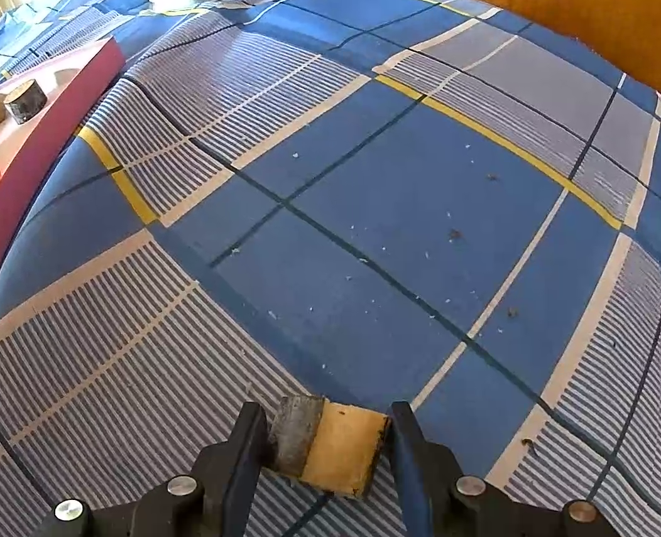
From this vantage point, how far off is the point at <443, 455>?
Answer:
8.6 cm
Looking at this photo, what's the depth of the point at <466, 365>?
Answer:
12.9 cm
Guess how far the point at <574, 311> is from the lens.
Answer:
13.7 cm
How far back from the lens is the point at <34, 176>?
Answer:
18.2 cm
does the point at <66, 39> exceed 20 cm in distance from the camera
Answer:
yes
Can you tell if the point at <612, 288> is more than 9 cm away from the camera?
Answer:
yes
